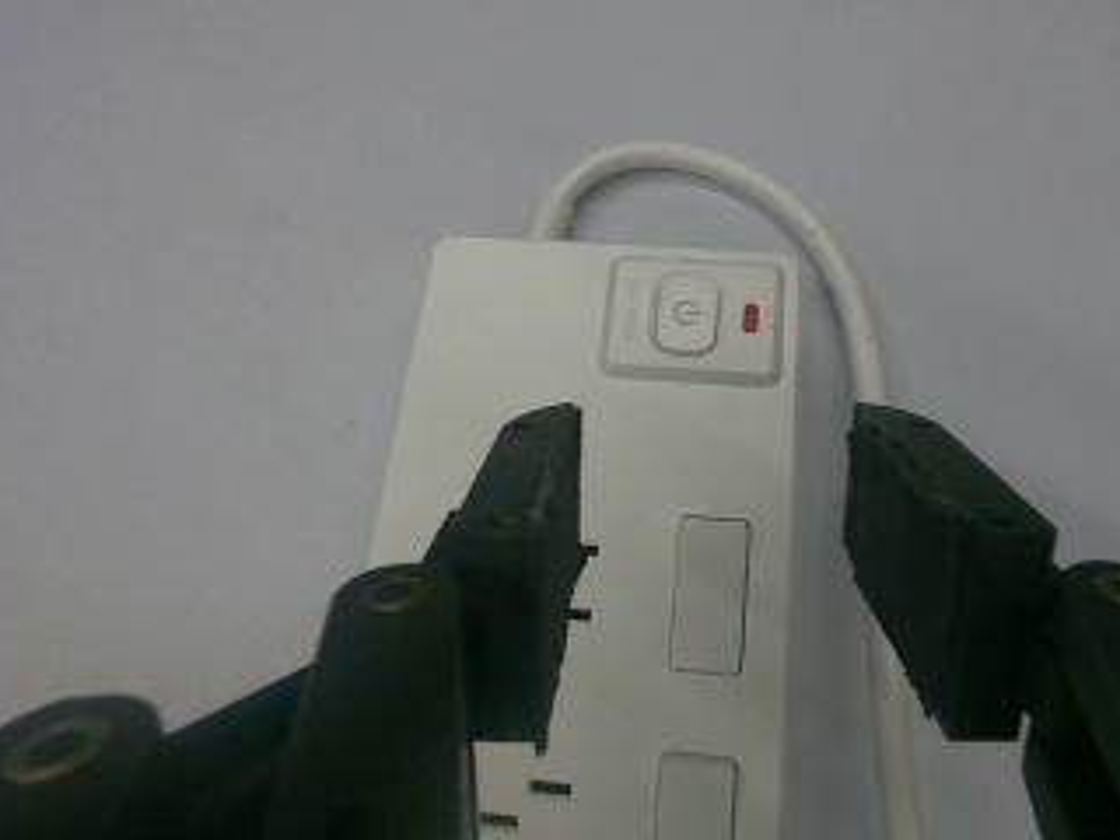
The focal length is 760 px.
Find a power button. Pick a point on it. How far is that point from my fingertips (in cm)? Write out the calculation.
Where the fingertips would meet: pixel (706, 463), depth ≈ 11.2 cm
Power button: pixel (687, 316), depth ≈ 16.3 cm
Ahead = object depth - fingertip depth = 16.3 - 11.2 = 5.1 cm
Right of the fingertips ≈ 0.0 cm
Down from the fingertips ≈ -2.8 cm
Distance = √(ahead² + right² + down²) = √(5.1² + 0.0² + (-2.8)²) = 5.8 cm
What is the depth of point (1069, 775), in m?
0.065
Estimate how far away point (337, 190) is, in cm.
21.2
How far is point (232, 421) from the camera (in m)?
0.192
